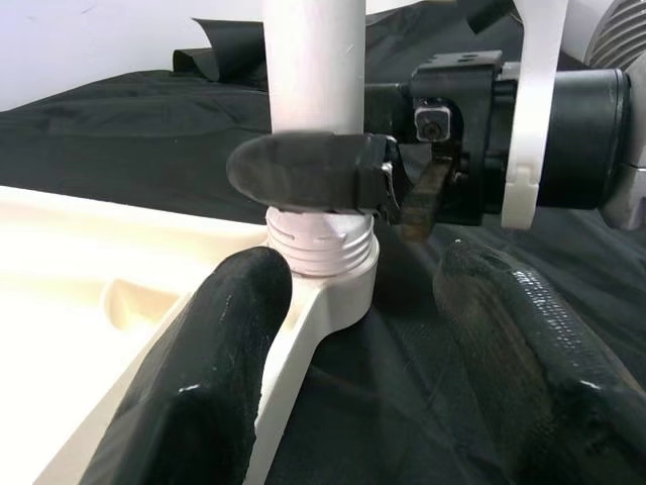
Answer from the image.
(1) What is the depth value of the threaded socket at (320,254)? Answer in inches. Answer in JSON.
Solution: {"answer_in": 7.4}
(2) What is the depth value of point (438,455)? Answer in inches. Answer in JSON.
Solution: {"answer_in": 7.0}
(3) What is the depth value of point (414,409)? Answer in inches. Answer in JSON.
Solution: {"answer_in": 7.8}
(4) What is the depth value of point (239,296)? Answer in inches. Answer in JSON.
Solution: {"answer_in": 3.0}
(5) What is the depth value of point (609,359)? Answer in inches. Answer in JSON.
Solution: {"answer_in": 2.3}
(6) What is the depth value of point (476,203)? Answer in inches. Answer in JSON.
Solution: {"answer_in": 5.7}
